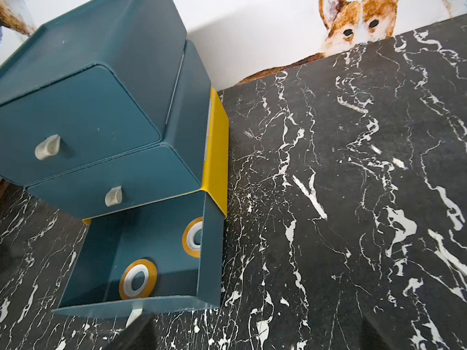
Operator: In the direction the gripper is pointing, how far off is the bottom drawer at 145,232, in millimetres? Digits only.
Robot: 242
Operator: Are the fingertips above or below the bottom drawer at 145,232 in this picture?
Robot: below
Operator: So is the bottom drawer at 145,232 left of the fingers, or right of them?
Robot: left
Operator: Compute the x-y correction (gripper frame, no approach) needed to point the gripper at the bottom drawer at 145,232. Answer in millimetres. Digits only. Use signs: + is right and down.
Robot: [-180, 133]
